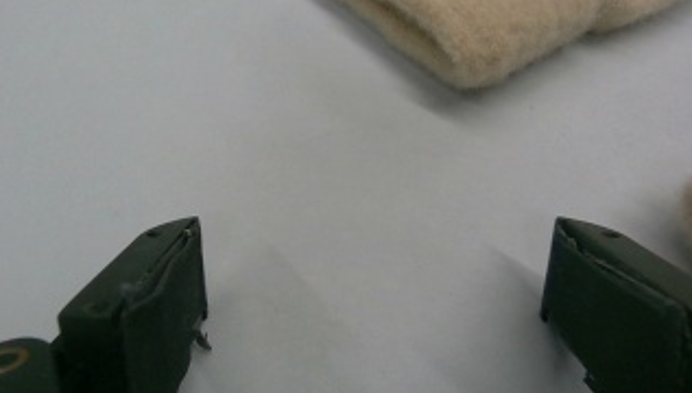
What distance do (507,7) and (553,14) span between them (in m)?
0.014

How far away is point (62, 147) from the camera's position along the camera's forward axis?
13.0 centimetres

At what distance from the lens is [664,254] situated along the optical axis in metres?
0.114

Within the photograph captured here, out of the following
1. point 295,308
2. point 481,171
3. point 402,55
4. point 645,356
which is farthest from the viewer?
point 402,55

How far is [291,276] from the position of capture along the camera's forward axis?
0.110 metres

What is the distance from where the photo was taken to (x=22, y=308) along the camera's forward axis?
106 mm

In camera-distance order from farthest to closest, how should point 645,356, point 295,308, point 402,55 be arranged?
1. point 402,55
2. point 295,308
3. point 645,356

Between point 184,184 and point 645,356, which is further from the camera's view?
point 184,184

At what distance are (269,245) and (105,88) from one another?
0.075m

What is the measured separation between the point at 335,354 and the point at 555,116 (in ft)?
0.299

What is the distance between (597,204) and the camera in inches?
4.78

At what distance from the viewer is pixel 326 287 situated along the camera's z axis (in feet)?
0.356

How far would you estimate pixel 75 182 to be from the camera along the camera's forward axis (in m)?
0.124

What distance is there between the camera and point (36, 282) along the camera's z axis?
0.357 ft

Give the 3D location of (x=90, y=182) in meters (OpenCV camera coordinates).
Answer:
(-0.068, -0.004, 0.124)

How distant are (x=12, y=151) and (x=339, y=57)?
0.097 metres

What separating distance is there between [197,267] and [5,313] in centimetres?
5.5

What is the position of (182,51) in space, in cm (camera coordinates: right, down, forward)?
(-5.2, -4.6, 15.0)

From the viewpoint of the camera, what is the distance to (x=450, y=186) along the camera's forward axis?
124 mm

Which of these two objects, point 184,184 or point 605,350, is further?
point 184,184

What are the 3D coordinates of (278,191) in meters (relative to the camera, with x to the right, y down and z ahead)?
(-0.018, -0.001, 0.123)

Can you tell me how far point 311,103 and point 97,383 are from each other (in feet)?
0.314

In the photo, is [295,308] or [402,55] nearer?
[295,308]
